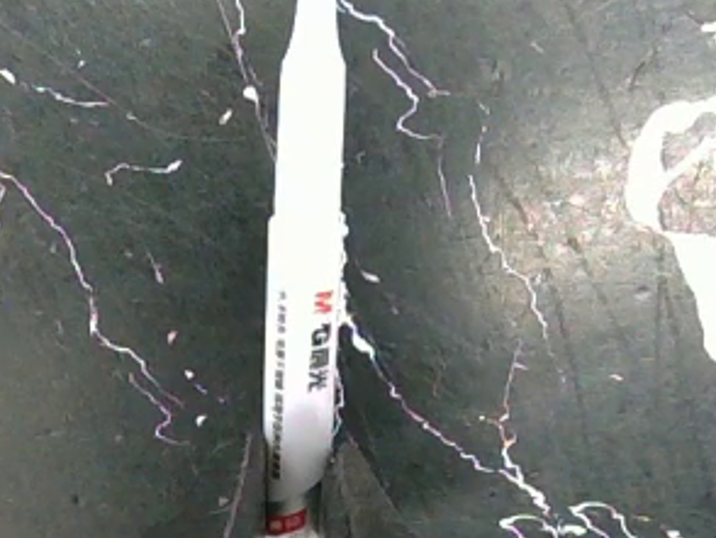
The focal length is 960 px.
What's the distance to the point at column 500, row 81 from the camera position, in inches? Close to 6 in.
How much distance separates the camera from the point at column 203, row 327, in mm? Looks like 167 mm.
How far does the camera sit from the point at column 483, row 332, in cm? The depth is 17 cm.
